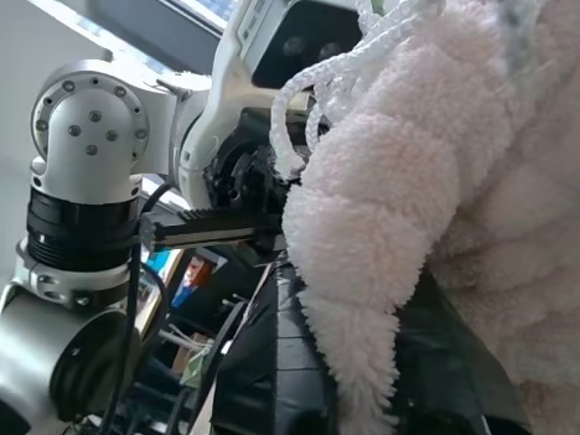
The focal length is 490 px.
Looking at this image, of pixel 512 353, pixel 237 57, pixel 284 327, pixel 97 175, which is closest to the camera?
pixel 284 327

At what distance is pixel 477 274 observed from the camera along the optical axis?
82 millimetres

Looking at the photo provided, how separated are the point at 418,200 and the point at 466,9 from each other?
2.9cm

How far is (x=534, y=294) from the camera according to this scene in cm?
8.4

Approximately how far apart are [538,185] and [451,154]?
24 mm

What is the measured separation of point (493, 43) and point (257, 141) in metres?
0.110

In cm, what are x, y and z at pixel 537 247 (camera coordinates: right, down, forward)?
(4.1, 0.5, 8.3)

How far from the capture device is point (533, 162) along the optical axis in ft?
0.255

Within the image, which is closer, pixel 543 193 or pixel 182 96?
pixel 543 193

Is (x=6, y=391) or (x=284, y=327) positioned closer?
(x=284, y=327)

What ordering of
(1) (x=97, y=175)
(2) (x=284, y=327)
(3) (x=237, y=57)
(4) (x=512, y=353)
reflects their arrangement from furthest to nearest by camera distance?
1. (1) (x=97, y=175)
2. (3) (x=237, y=57)
3. (4) (x=512, y=353)
4. (2) (x=284, y=327)

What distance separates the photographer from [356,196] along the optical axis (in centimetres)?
6.1

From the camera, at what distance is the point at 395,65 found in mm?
66

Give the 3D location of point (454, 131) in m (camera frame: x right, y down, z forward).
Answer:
(0.021, -0.011, 0.064)

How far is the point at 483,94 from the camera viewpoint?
65 millimetres

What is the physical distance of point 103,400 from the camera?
0.282 meters

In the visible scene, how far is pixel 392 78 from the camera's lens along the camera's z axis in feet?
0.211

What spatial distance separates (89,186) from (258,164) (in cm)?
12.0

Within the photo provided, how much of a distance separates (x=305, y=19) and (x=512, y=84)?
0.329 feet

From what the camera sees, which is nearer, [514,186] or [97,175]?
[514,186]

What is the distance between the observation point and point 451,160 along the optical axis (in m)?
0.064

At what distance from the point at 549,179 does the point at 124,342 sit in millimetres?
252

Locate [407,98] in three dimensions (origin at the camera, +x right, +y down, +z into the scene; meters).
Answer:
(0.015, -0.015, 0.063)
